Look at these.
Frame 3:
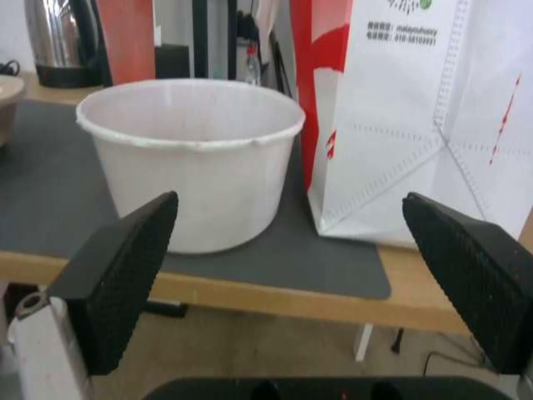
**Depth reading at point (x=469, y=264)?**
0.084m

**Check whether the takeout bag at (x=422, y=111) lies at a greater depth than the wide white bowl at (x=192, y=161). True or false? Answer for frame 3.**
true

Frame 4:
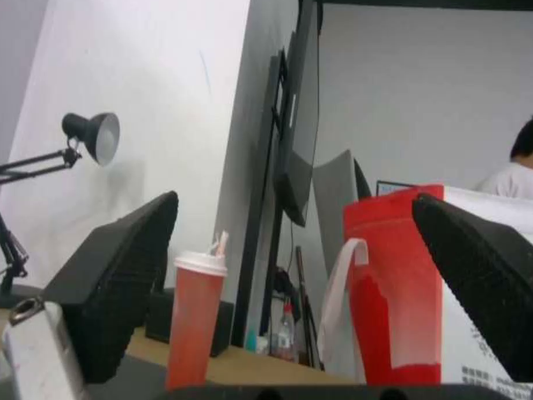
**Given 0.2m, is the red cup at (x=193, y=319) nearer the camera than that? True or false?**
false

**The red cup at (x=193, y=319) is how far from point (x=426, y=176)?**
2.691m

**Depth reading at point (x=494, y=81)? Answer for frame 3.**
0.218m

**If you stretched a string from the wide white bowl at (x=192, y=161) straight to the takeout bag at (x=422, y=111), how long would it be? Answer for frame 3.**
0.195m

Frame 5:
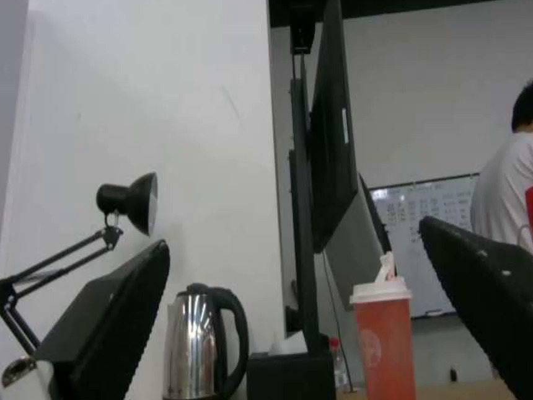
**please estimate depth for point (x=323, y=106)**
1.031m

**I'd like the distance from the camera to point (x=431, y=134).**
2.903m

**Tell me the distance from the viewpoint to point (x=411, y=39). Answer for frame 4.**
2.817m

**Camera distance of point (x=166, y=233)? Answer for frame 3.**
0.106m

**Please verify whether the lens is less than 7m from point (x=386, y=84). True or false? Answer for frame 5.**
true

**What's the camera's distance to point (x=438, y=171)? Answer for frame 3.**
0.241m

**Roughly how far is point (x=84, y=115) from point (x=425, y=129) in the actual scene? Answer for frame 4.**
2.716m

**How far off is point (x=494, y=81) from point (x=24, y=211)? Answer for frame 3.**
0.468m

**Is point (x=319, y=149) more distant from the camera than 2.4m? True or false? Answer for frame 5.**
false

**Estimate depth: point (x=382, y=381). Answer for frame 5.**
0.411m

